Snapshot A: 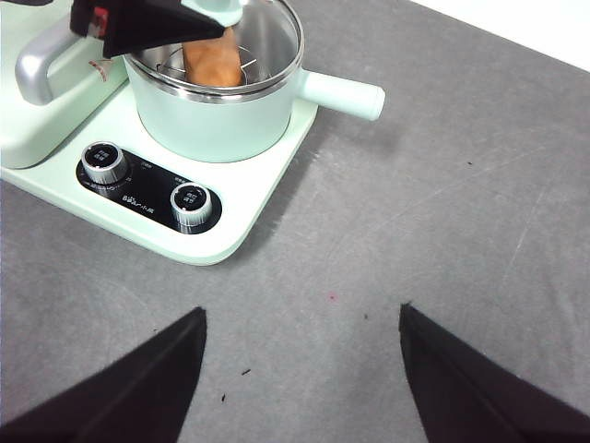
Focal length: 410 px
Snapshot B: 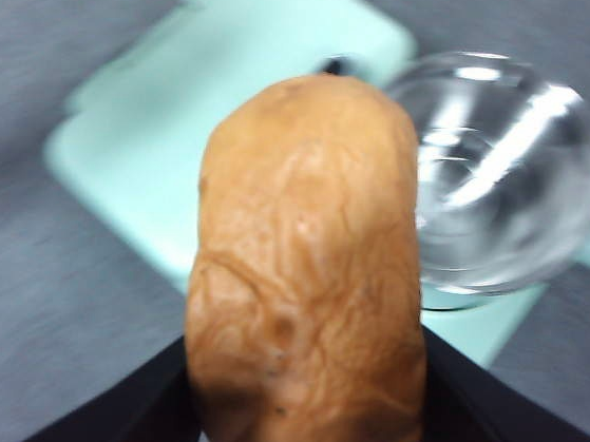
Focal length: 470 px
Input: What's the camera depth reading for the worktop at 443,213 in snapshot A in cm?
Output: 48.0 cm
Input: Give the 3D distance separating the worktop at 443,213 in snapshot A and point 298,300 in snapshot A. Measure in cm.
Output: 20.3 cm
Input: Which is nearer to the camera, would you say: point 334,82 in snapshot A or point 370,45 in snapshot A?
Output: point 334,82 in snapshot A
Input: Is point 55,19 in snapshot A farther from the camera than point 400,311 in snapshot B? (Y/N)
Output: Y
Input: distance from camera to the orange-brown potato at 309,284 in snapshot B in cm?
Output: 7.9 cm
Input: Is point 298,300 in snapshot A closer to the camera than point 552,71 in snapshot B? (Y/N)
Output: Y
